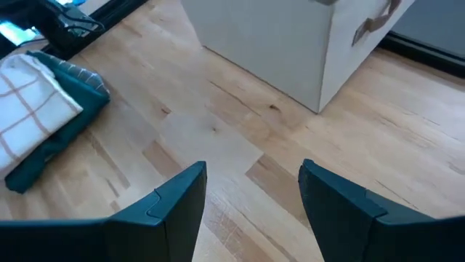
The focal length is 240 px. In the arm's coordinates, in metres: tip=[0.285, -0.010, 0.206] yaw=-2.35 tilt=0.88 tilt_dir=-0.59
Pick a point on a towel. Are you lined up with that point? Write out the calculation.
Towel: pixel (43, 124)
Spot straight below the gripper: (279, 227)
Gap right in the picture ≈ -0.374 m
Gap up in the picture ≈ 0.159 m
Picture right, in the arm's axes = (cos(yaw), sin(yaw)) = (cos(-2.35), sin(-2.35)) = (-0.703, -0.711)
Picture up, in the arm's axes = (-sin(yaw), cos(yaw)) = (0.711, -0.703)
Move = gap right × picture right + gap up × picture up = -0.374 × (-0.703, -0.711) + 0.159 × (0.711, -0.703) = (0.376, 0.154) m
Target = tip + move = (0.285, -0.010) + (0.376, 0.154) = (0.661, 0.144) m
Distance to move = √(0.376² + 0.154²) = 0.406 m
Lined up (within 0.02 m)? 0.406 ≥ 0.02, so no
